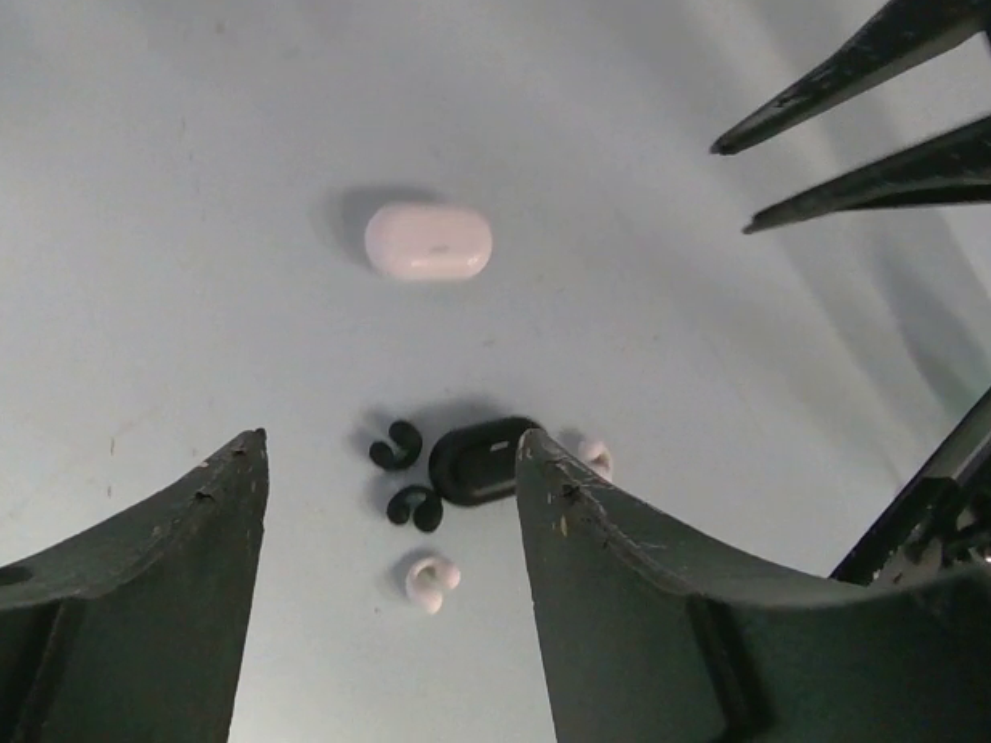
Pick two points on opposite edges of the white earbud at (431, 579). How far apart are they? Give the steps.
Physical size ≈ 2.5 cm
Endpoints: (415, 601), (446, 560)
Size in the image = √((446 - 415)² + (601 - 560)²) = 51 px
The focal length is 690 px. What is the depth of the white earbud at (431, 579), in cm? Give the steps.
Distance = focal length · physical size / size in the image = 690 · 2.5 / 51 = 33.8 cm
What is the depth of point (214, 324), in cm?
32.8
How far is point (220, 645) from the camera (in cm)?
11.0
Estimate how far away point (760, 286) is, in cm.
43.9
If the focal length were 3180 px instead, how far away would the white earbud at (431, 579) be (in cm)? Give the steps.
Distance = focal length · physical size / size in the image = 3180 · 2.5 / 51 = 155.9 cm
